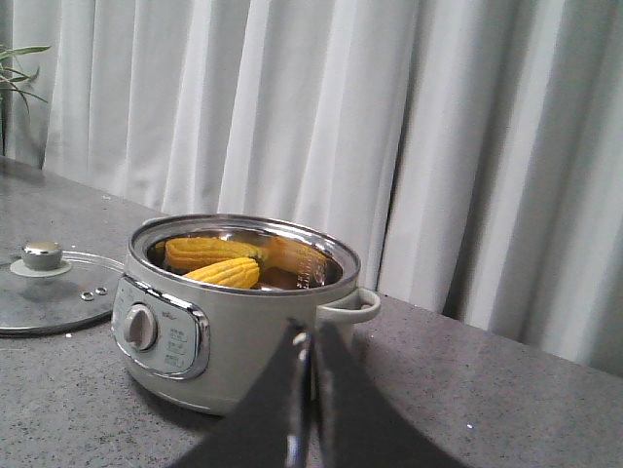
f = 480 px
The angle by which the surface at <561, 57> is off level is 87°.
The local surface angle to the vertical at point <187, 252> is 31°.
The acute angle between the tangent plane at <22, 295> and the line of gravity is 90°.
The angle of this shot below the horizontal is 16°.
